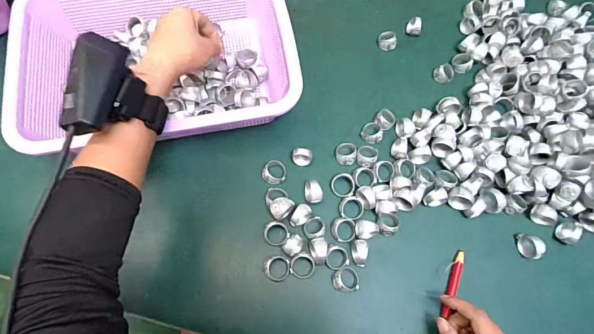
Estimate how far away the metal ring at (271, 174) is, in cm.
42.5
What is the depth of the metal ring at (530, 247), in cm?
40.3
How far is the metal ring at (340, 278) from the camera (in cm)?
38.9
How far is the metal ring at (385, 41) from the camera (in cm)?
50.1
